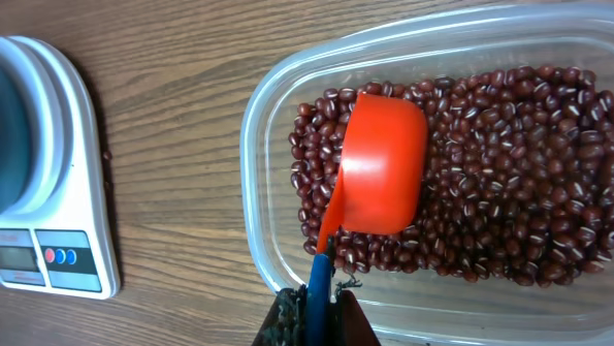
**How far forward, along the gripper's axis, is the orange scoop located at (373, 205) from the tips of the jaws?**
0.052 m

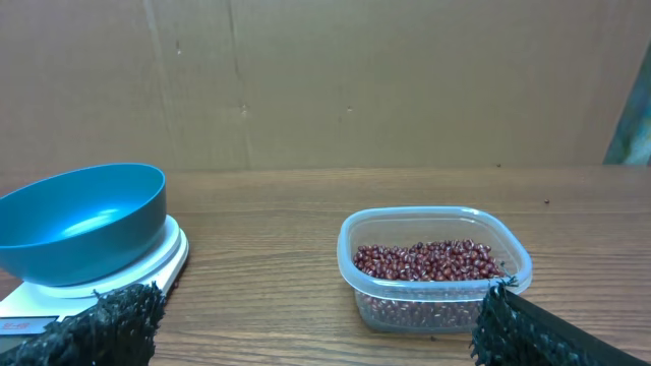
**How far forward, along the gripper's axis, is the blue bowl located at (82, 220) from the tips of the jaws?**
0.269 m

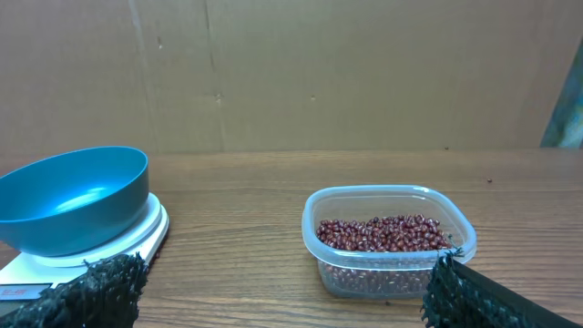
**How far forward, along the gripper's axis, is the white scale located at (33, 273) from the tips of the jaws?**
0.161 m

